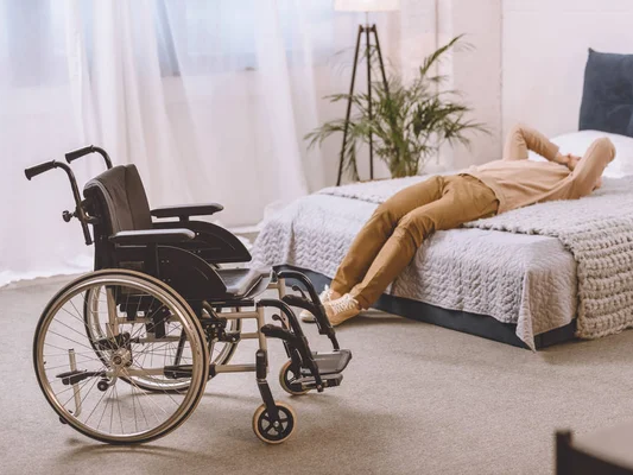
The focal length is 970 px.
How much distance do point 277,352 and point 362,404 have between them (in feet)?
2.00

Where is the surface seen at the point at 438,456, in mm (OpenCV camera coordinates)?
(301, 540, 2376)

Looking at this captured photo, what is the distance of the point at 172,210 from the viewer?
293cm

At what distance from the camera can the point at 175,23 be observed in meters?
5.00

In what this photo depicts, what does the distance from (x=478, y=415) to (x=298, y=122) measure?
3.04 m

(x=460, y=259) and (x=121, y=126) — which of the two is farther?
(x=121, y=126)

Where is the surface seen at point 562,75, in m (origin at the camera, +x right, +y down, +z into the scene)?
(1.28, -0.85, 5.04)

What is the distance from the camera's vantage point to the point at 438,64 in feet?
17.6

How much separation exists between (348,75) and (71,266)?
1.92 meters

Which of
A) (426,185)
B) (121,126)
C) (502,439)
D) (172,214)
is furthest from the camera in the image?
(121,126)

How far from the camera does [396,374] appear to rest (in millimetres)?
2976

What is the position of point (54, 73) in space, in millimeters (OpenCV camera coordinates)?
(-1259, -789, 4649)

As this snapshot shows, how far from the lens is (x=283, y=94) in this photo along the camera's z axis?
17.1ft

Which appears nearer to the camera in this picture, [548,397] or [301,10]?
[548,397]

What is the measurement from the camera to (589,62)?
4683 mm

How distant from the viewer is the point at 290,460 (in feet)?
7.88

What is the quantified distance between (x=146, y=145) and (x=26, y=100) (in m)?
0.65

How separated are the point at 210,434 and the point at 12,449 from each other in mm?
528

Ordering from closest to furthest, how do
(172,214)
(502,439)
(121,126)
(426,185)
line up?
(502,439), (172,214), (426,185), (121,126)

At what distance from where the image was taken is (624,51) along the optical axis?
15.4 feet

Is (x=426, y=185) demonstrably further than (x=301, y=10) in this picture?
No

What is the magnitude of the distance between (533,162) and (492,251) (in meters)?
0.81

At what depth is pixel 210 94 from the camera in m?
5.13
